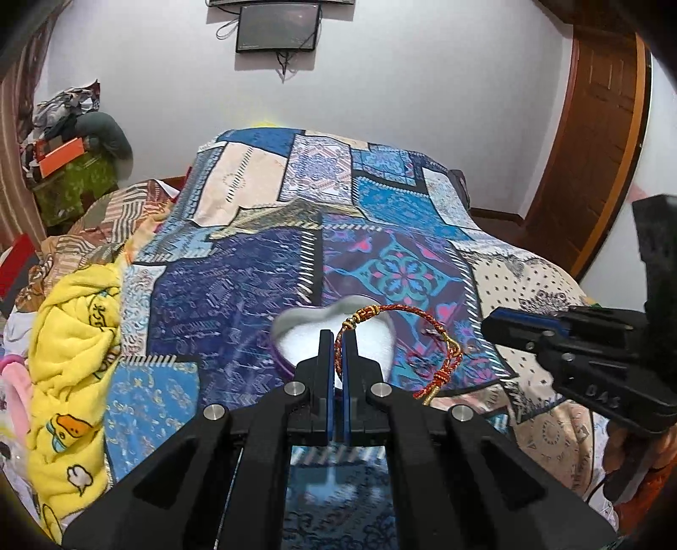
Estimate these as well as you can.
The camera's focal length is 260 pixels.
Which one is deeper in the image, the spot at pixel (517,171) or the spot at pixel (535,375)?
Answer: the spot at pixel (517,171)
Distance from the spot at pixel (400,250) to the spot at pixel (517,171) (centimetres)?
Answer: 203.3 cm
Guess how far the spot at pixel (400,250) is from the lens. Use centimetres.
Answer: 32.1 cm
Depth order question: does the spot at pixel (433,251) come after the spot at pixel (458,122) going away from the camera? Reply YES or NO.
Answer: NO
